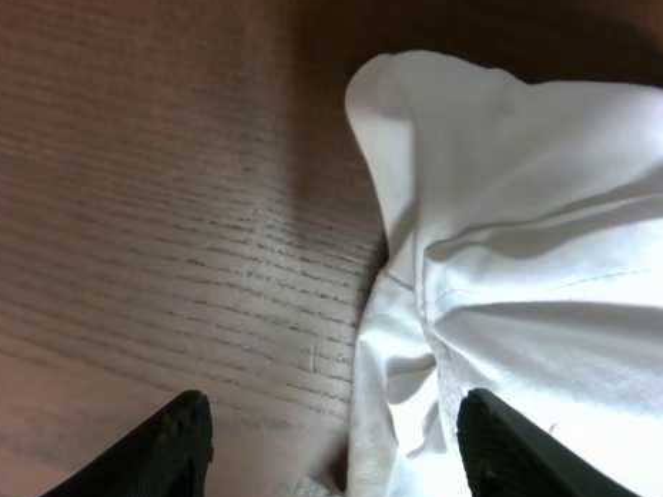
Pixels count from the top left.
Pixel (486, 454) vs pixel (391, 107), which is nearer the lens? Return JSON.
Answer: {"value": "pixel (486, 454)"}
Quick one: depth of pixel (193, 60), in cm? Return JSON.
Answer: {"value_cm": 12.9}
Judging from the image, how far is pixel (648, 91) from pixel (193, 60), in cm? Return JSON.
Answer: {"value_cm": 11.9}
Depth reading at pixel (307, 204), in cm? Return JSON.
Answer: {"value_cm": 14.0}
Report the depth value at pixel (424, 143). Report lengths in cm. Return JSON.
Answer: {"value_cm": 12.4}
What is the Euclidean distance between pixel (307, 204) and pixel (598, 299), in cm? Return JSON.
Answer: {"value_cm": 8.9}
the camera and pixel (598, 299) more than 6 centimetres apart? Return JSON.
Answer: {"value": true}
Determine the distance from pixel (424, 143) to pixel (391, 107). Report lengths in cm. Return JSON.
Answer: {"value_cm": 1.3}
